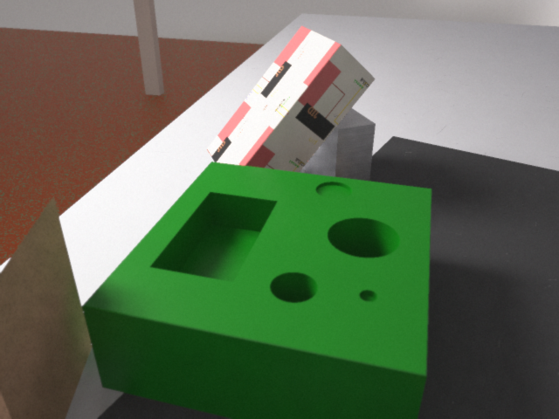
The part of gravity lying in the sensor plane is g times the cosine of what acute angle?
about 31°
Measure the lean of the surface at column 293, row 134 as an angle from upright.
about 0°
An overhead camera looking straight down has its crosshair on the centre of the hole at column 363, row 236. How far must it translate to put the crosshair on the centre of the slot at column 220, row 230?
about 9 cm
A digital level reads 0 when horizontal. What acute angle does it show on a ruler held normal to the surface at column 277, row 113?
about 42°
